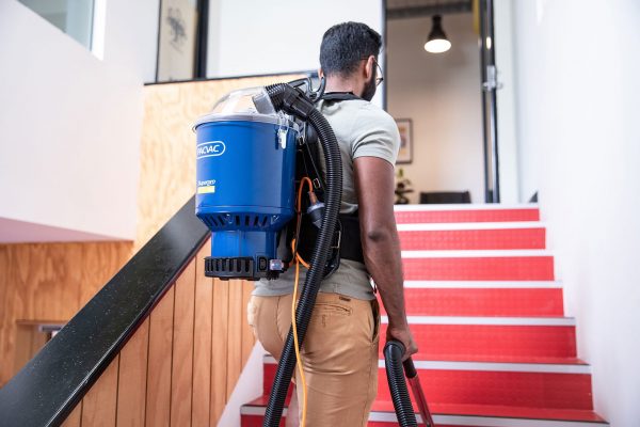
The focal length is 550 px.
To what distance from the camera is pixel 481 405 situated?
6.68ft

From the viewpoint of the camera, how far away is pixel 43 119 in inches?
113

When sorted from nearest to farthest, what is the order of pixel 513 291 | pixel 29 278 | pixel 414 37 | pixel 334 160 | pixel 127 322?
pixel 334 160 < pixel 127 322 < pixel 513 291 < pixel 29 278 < pixel 414 37

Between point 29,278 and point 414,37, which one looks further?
point 414,37

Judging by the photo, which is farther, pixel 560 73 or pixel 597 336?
pixel 560 73

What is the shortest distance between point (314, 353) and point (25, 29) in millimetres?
2516

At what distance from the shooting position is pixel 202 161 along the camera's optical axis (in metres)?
1.06

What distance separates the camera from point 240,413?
2002 millimetres

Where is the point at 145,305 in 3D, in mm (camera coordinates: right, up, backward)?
(-433, -229, -1376)

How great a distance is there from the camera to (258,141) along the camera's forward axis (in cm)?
103

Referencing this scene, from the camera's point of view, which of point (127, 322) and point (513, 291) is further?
point (513, 291)

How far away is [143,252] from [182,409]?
1.56 ft

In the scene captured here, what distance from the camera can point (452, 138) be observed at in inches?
267

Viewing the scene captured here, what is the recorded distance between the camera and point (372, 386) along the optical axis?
3.66 ft

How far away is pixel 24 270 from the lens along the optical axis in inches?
147

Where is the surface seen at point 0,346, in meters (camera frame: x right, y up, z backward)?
(-2.13, -0.89, -3.70)

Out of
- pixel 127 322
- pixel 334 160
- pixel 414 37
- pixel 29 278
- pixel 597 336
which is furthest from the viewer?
pixel 414 37

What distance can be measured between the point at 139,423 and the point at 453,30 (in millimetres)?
6641

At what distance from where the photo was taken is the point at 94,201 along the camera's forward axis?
331 centimetres

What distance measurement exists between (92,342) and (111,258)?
8.46 feet

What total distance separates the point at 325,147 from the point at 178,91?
304 centimetres

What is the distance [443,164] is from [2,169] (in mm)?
5114

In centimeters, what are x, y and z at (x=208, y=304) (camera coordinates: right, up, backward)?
(-37, -30, -182)
